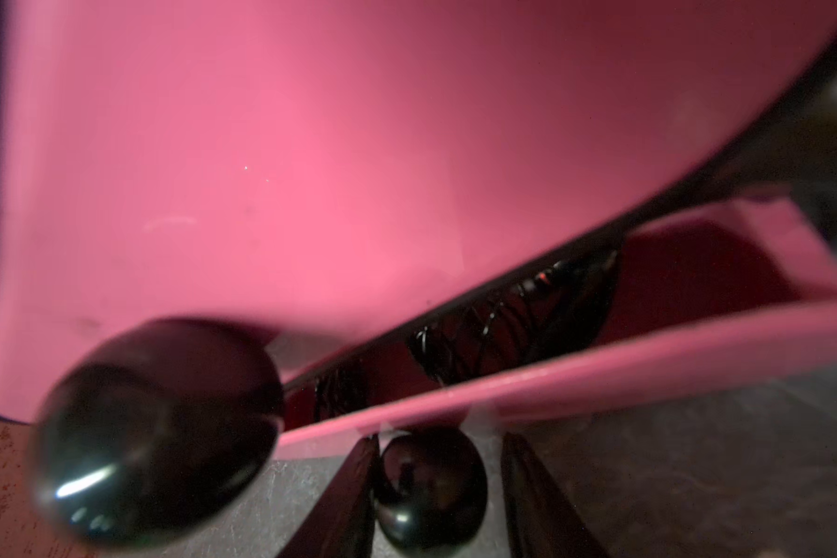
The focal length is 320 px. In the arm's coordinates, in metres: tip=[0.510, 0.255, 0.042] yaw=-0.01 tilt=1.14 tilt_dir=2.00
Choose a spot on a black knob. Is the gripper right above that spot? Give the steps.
Black knob: at (158, 430)
Where the gripper would land: (436, 455)
Gap right in the image ≈ 0.016 m (measured in the arm's xy plane; from this camera angle, the point appears left of the landing spot)
Gap up in the image ≈ 0.001 m
Image right, in the arm's axes = (cos(yaw), sin(yaw)) = (cos(-0.01), sin(-0.01)) = (1.000, -0.010)
Image up, in the arm's axes = (-sin(yaw), cos(yaw)) = (0.010, 1.000)
Move = gap right · image right + gap up · image up = 0.016 · (1.000, -0.010) + 0.001 · (0.010, 1.000) = (0.016, 0.001) m
New position = tip + move = (0.510, 0.255) + (0.016, 0.001) = (0.526, 0.256) m
Length of the move = √(0.016² + 0.001²) = 0.016 m
Lined up (within 0.02 m)? 0.016 < 0.02, so yes
